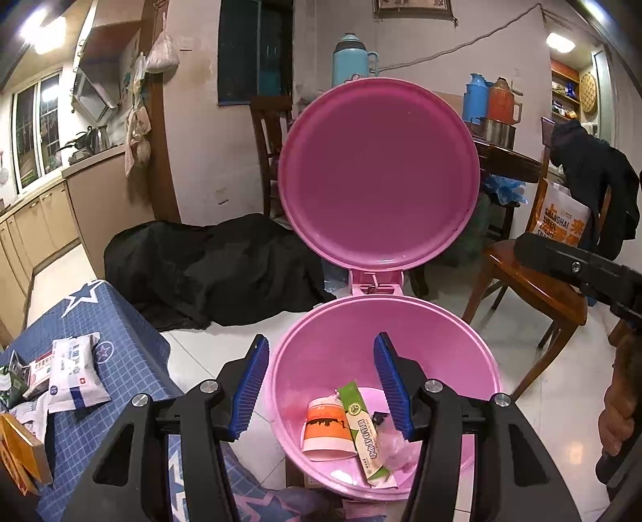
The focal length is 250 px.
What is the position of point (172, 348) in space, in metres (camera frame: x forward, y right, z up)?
(0.826, -0.595, -0.303)

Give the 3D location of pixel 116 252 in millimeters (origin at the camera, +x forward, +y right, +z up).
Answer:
(855, -952, 94)

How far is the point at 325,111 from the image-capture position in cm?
20.1

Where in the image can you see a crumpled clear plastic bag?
(395, 444)

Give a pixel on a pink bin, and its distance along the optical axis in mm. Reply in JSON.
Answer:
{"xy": [321, 341], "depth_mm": 272}

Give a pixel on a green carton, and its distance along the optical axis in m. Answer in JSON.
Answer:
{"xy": [364, 431], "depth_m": 0.288}

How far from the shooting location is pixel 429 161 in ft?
0.760

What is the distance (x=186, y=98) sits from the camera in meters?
0.892

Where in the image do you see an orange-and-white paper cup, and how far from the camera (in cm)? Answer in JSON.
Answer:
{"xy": [324, 427], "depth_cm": 27.8}

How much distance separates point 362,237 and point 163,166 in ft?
3.942

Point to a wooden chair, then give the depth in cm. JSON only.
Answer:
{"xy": [529, 281], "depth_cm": 50.0}

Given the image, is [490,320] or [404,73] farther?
[404,73]

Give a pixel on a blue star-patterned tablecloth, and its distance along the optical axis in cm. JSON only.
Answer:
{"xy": [120, 361], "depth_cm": 21.0}

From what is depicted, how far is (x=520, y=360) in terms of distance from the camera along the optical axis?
73.9 centimetres

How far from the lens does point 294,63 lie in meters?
1.453

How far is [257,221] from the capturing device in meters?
1.341

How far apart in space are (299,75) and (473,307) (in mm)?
2004

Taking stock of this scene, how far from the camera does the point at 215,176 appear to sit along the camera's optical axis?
1.259 meters

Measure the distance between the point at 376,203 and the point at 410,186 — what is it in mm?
44

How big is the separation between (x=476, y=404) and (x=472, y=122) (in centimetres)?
89.1

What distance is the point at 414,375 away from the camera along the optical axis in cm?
8.2

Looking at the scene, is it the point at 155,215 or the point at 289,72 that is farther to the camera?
the point at 289,72

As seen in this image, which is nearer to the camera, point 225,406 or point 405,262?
point 225,406
